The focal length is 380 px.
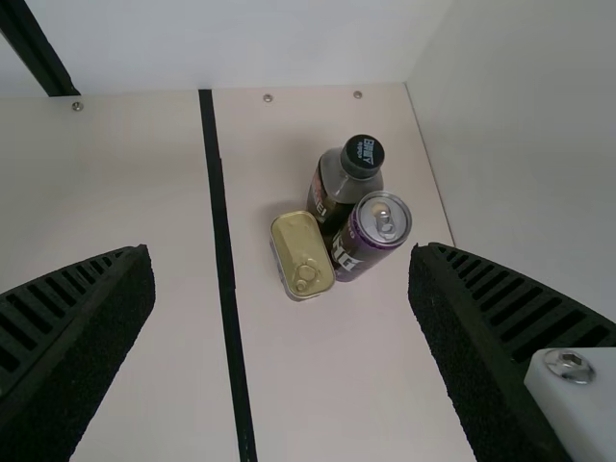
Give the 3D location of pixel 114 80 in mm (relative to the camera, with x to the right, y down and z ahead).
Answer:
(-258, -199, 496)

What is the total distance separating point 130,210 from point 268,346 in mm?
237

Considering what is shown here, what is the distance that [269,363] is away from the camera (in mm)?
433

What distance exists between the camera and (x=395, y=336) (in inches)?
18.46

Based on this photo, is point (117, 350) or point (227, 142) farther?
point (227, 142)

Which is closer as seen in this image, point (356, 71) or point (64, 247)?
point (64, 247)

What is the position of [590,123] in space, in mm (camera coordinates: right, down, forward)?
(244, -92, 323)

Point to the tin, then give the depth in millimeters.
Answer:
[301,253], 435 millimeters

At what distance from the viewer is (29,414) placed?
0.061 metres

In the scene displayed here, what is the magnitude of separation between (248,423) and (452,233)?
14.27 inches

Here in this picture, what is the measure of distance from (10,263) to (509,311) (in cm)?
51.3

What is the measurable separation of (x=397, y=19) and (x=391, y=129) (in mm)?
150

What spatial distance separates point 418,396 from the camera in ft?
1.474

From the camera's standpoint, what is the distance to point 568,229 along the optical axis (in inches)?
14.04

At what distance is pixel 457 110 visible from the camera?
49.4cm

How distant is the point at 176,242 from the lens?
1.518 feet

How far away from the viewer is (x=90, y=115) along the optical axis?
1.642ft

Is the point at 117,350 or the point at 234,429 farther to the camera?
the point at 234,429
